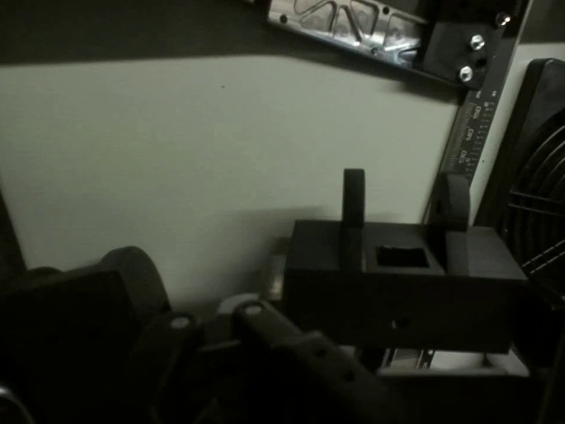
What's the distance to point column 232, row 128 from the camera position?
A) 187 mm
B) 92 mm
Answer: A
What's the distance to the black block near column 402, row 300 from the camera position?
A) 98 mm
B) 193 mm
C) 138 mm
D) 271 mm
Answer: C
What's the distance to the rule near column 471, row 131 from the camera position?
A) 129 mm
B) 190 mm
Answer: B
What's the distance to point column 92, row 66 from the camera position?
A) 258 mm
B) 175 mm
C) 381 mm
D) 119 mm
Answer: B
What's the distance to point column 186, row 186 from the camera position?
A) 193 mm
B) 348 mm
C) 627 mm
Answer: A
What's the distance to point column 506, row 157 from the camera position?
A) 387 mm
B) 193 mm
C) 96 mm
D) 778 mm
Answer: B
